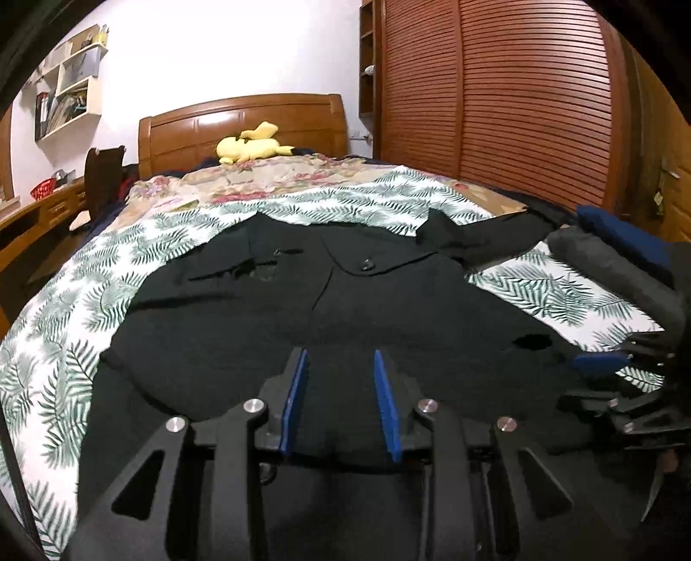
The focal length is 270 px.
Give the depth of the spot at <237, 307> relative to the camera. [cm] A rough figure will do. Leave out the unit. 28
What distance is the spot at <133, 267> from the camera at? [cm] A rough figure will do. Leave out the unit. 39
Which is nearer in depth, the spot at <265, 506> or the spot at <490, 319>? spot at <265, 506>
whats closer to the camera the spot at <399, 504> or the spot at <436, 163> spot at <399, 504>
Compute the depth of the spot at <483, 243> in camera coordinates. [cm] A rough figure will do. Leave out the unit. 42
